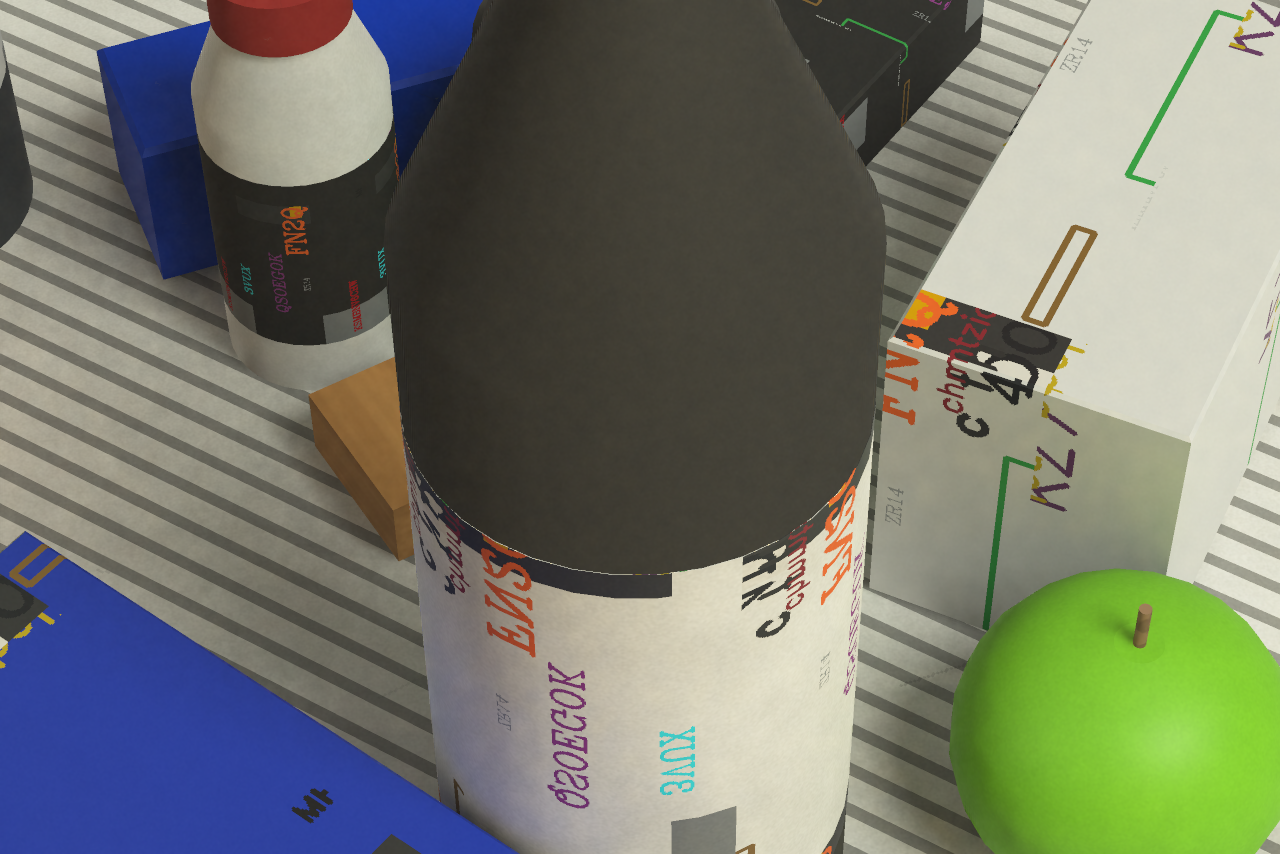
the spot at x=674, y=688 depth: 48.3 cm
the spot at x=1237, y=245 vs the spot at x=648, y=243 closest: The spot at x=648, y=243
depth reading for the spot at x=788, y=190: 43.0 cm
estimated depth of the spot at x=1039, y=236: 60.9 cm
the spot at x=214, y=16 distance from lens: 62.4 cm
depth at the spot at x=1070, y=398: 58.0 cm
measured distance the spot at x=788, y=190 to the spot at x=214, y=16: 22.8 cm
